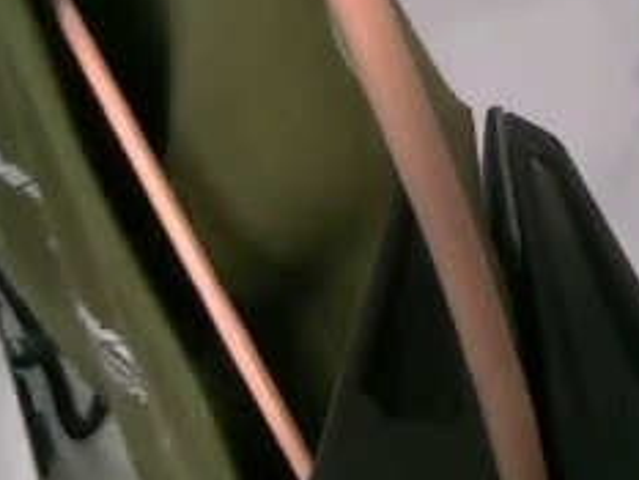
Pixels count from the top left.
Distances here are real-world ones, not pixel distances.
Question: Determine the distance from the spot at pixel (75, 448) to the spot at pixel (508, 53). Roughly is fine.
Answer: Approx. 81 cm

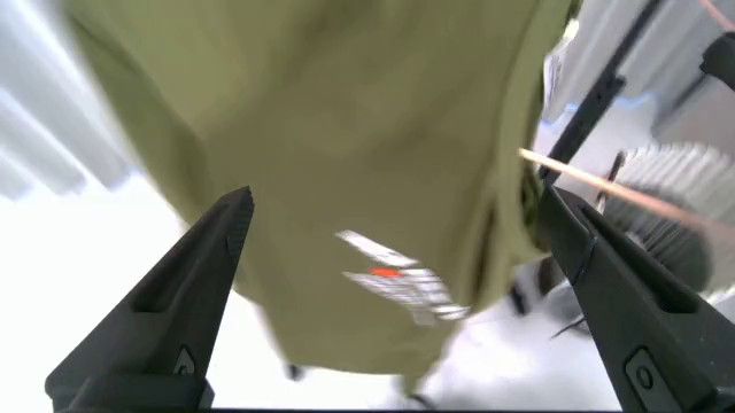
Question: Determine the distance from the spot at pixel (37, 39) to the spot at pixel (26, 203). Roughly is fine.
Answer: Approx. 72 cm

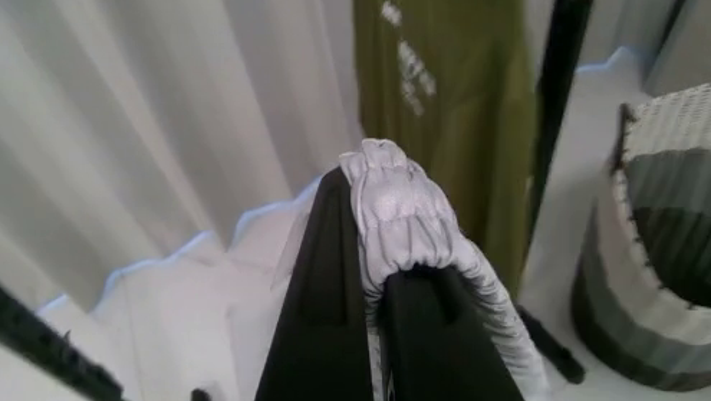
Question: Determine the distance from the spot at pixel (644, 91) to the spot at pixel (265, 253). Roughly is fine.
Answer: Approx. 135 cm

